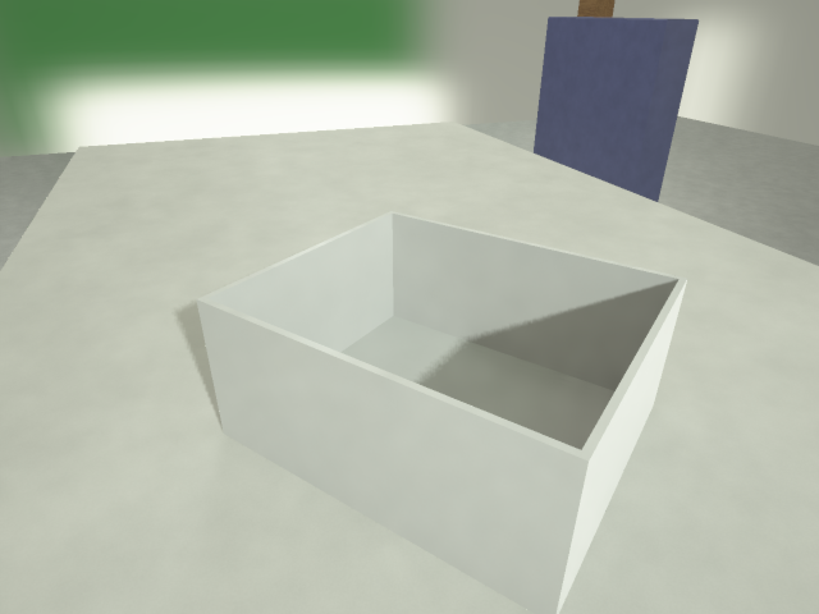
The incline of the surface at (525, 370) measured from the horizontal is 0°.
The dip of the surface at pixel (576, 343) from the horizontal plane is 90°.
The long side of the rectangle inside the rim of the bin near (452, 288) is 16.6 centimetres.
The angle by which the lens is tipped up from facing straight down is 62°.
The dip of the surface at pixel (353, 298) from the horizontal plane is 90°.
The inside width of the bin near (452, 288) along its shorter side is 13.8 centimetres.
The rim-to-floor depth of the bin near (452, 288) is 7.3 centimetres.
